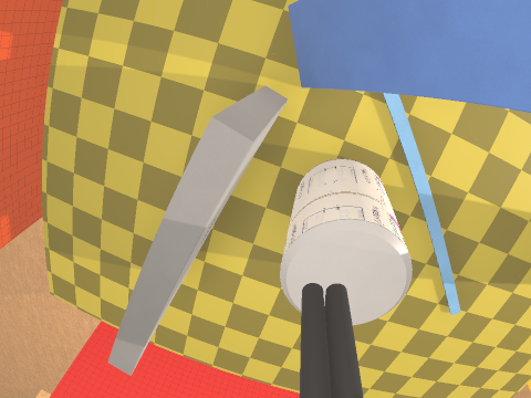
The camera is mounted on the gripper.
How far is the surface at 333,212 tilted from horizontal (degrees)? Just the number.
90
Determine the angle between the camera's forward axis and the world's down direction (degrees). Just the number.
26
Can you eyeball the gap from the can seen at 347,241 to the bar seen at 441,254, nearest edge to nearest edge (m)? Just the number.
0.024
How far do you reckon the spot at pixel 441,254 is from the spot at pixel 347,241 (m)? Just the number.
0.160
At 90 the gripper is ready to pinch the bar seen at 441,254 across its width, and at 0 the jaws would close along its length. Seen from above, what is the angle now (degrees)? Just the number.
64
